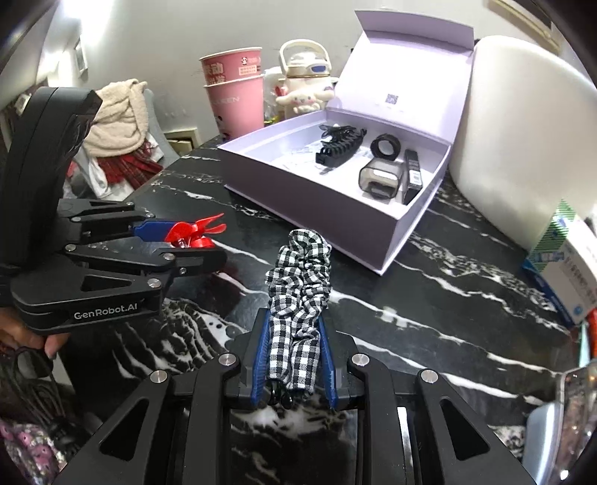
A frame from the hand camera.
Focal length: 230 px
The black-and-white checked scrunchie at (x=298, y=283) less wide than 1.4 cm?
nope
